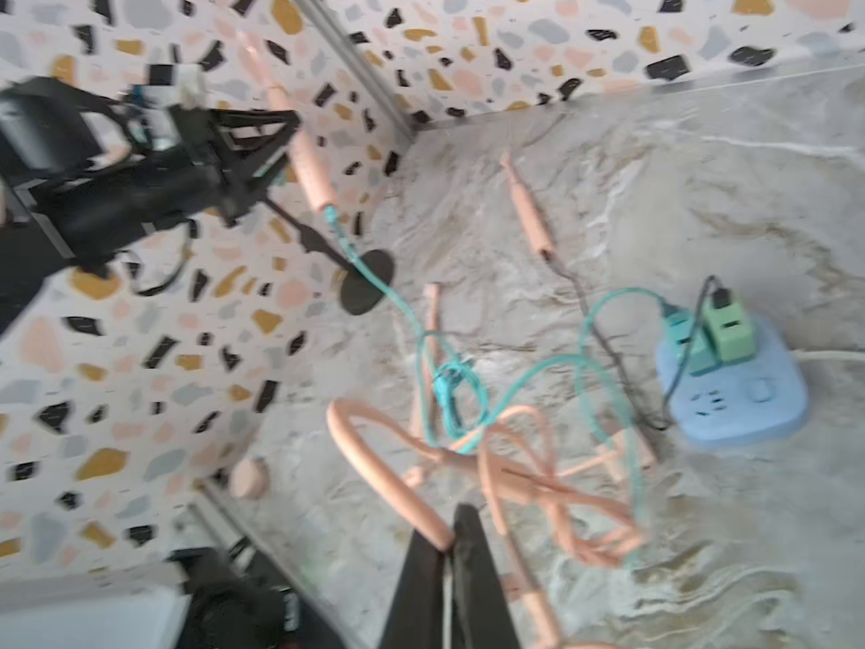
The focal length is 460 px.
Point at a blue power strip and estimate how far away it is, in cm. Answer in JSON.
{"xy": [733, 409], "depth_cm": 36.8}
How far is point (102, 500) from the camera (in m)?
0.670
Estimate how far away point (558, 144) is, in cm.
69.1
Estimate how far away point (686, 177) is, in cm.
53.7
